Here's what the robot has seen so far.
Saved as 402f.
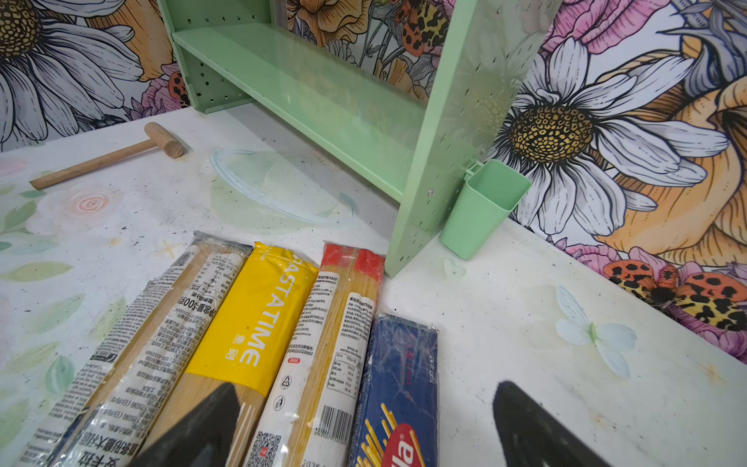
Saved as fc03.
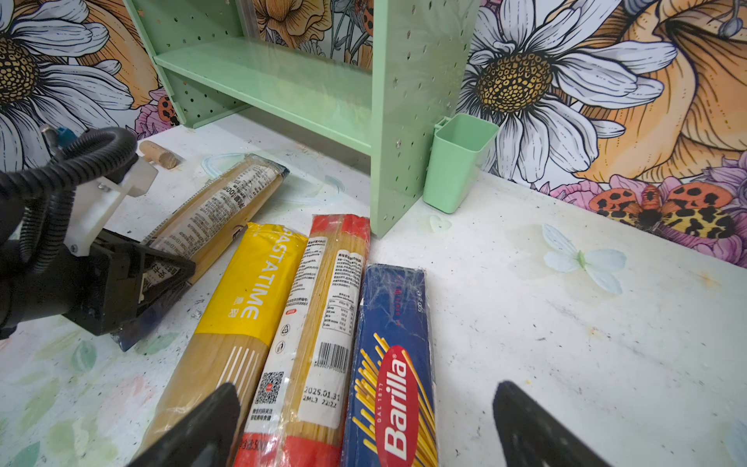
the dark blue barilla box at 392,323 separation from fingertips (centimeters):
14.7
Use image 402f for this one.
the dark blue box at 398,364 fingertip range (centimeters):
15.7
